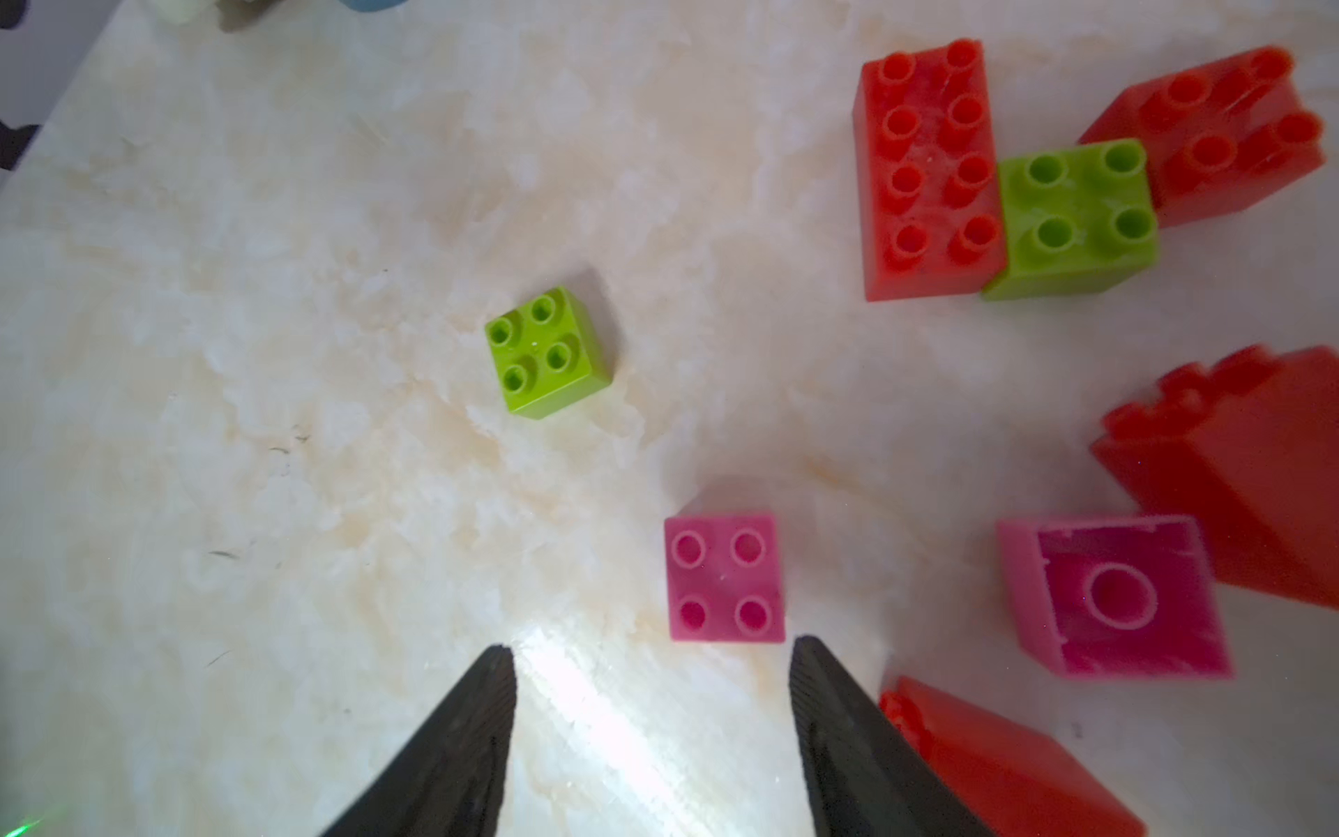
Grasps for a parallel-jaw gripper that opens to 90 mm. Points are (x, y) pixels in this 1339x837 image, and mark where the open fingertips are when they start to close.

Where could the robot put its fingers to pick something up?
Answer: [[986, 56], [1014, 319]]

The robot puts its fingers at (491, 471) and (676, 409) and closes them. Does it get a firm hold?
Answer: No

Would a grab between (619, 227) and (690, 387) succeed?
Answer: No

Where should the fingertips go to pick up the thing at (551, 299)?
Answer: [[491, 391], [624, 325]]

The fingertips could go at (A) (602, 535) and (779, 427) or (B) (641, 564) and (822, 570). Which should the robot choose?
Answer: B

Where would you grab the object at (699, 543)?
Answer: [[642, 565], [821, 568]]

